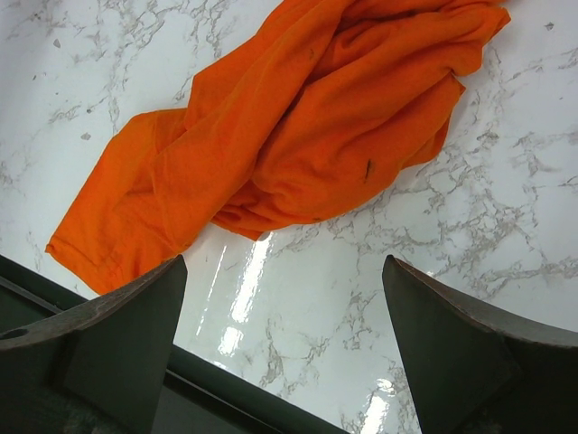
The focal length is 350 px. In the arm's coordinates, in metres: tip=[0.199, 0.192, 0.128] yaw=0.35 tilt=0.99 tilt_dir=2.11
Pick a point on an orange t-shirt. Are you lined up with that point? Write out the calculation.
Orange t-shirt: pixel (289, 127)
Going straight down, the gripper lands at: (328, 260)
Offset right in the picture ~ -0.011 m
Offset up in the picture ~ 0.081 m
Picture right, in the arm's axes = (cos(yaw), sin(yaw)) = (cos(0.35), sin(0.35)) = (0.939, 0.343)
Picture up, in the arm's axes = (-sin(yaw), cos(yaw)) = (-0.343, 0.939)
Move = offset right * picture right + offset up * picture up = -0.011 * (0.939, 0.343) + 0.081 * (-0.343, 0.939) = (-0.038, 0.072) m
Target = tip + move = (0.199, 0.192) + (-0.038, 0.072) = (0.161, 0.264) m
Length of the move = sqrt((-0.038)**2 + 0.072**2) = 0.081 m
Lined up (within 0.02 m)? 0.081 >= 0.02, so no
